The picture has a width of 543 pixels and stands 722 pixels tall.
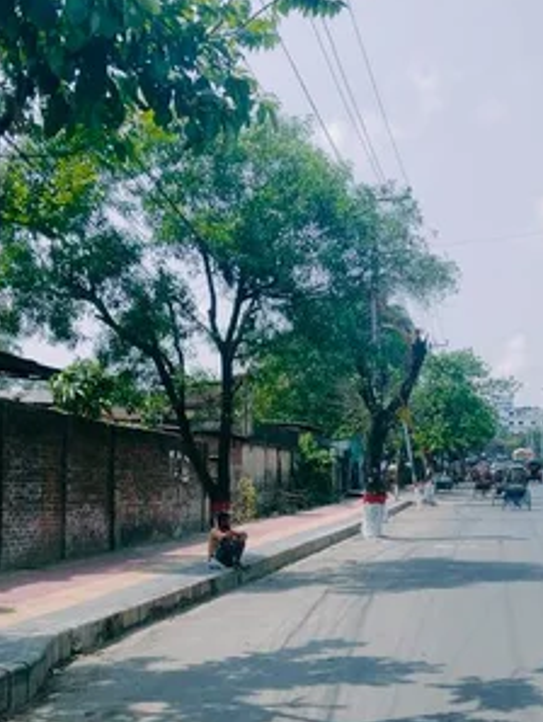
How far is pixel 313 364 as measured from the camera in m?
19.8

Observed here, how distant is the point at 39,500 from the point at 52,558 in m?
1.07

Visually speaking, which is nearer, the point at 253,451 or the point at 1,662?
the point at 1,662

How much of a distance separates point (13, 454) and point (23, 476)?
1.46ft

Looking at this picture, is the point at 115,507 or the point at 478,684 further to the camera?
the point at 115,507

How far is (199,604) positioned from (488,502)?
31097 mm

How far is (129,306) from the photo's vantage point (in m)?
17.0

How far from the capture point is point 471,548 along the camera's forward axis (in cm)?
1979

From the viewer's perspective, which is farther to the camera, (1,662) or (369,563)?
(369,563)

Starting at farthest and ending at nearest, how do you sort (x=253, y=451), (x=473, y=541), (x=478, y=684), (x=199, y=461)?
(x=253, y=451) > (x=473, y=541) > (x=199, y=461) > (x=478, y=684)

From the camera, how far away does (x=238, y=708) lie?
22.5ft

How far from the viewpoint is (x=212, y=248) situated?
17065mm

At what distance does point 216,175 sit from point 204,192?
314 mm

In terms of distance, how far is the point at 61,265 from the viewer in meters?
16.6

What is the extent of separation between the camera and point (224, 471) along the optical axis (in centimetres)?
1686

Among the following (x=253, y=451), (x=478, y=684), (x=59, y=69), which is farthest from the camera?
(x=253, y=451)

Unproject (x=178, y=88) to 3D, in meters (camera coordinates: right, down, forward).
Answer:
(-0.46, -1.34, 5.65)

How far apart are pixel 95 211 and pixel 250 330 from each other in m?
3.40

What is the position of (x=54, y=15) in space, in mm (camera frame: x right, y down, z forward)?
(-951, -1507, 5028)

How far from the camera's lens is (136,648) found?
9761 mm

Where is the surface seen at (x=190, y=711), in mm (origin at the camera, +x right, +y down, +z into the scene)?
(-514, 2212, 6838)

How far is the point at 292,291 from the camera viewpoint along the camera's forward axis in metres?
18.2

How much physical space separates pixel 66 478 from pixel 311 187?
19.6ft
